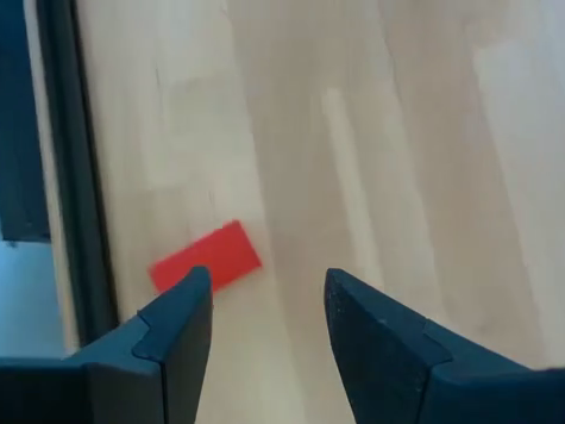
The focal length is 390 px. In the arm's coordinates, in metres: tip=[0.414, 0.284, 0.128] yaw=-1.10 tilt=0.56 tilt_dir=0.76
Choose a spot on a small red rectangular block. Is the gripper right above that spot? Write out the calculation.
Small red rectangular block: at (223, 251)
Where the gripper would land: (291, 289)
Error right in the image ~ -0.037 m
Error up in the image ~ 0.021 m
Image right, in the arm's axes = (cos(yaw), sin(yaw)) = (cos(-1.10), sin(-1.10)) = (0.454, -0.891)
Image up, in the arm's axes = (-sin(yaw), cos(yaw)) = (0.891, 0.454)
Move = error right * image right + error up * image up = -0.037 * (0.454, -0.891) + 0.021 * (0.891, 0.454) = (0.002, 0.043) m
New position = tip + move = (0.414, 0.284) + (0.002, 0.043) = (0.416, 0.327) m
Distance to move = sqrt(0.002**2 + 0.043**2) = 0.043 m
Lined up (within 0.02 m)? 0.043 >= 0.02, so no
